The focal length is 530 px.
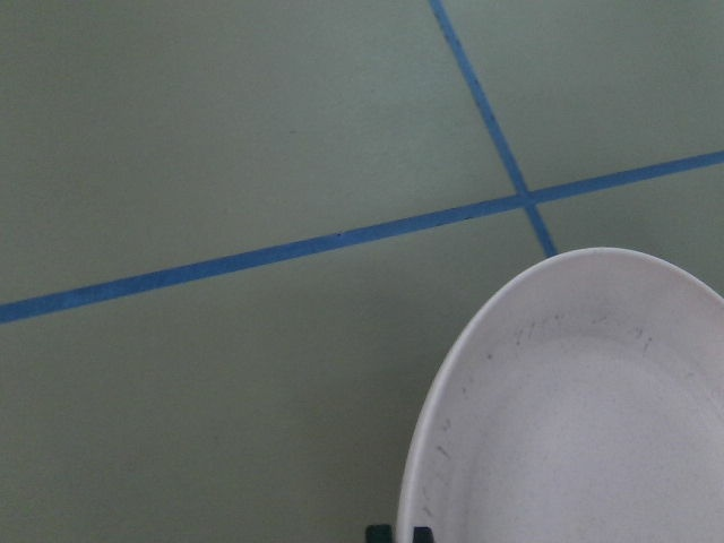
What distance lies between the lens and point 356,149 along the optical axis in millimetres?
346

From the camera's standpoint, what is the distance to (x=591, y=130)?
1.316 ft

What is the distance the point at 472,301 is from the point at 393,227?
0.219 ft

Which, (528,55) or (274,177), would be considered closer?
(274,177)

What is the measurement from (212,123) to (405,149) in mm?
126

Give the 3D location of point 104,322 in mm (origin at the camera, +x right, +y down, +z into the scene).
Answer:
(-133, 25, 271)

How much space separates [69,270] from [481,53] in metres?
0.325

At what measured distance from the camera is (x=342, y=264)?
31.3cm

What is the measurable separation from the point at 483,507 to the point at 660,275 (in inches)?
4.99

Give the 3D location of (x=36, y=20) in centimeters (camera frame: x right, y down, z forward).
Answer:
(-20.6, -16.1, 33.1)

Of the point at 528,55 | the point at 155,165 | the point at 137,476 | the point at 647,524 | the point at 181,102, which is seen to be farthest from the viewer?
the point at 528,55

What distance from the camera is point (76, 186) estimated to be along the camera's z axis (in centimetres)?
29.5

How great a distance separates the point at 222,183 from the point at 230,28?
0.124 metres

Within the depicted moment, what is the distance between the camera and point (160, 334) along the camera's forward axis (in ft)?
0.902

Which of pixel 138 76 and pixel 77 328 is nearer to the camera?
pixel 77 328

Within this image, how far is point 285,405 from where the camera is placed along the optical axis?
27.4 centimetres

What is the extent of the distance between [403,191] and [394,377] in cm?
12.2

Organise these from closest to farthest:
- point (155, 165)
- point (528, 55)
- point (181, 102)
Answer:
point (155, 165) → point (181, 102) → point (528, 55)

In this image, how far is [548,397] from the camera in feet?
0.753

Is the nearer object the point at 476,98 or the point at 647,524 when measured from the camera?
the point at 647,524

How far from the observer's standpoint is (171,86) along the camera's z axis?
0.334m

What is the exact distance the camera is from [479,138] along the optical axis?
0.373 m

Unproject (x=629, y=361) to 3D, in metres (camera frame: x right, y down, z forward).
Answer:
(0.126, 0.041, 0.248)
